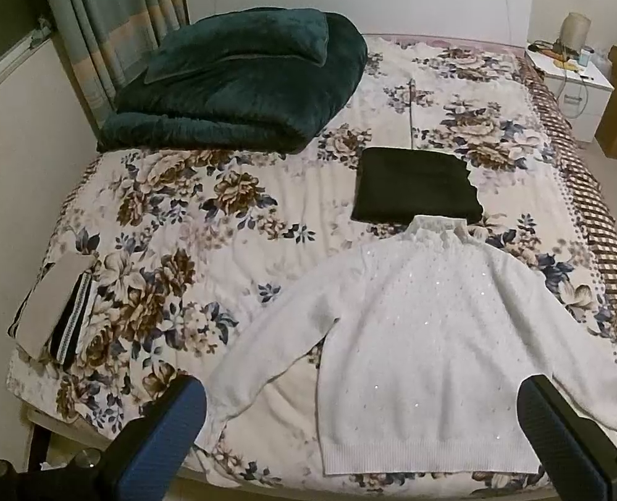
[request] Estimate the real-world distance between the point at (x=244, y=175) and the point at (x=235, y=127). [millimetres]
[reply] 169 mm
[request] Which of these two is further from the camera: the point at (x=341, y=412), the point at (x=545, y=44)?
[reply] The point at (x=545, y=44)
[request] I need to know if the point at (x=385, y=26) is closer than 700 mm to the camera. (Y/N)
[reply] N
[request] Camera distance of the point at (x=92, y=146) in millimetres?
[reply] 1412 mm
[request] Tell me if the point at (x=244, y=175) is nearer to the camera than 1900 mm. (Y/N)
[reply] Y
